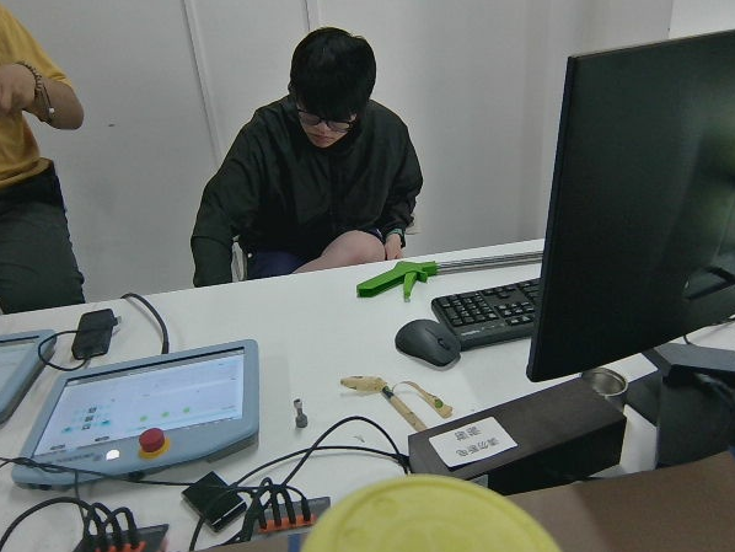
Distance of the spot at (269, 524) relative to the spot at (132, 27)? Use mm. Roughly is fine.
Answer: 1926 millimeters
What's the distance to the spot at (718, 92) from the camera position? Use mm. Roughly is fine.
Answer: 479 millimeters
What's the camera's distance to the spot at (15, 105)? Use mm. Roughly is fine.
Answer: 1209 millimeters
